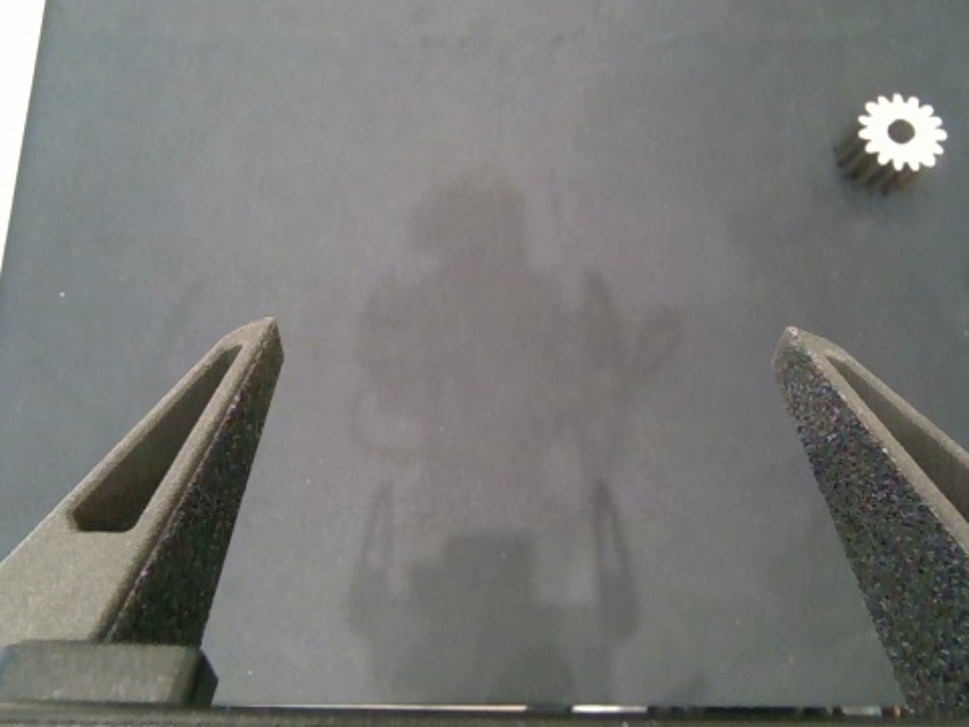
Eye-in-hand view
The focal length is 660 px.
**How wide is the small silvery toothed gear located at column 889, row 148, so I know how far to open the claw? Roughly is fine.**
0.04 m.

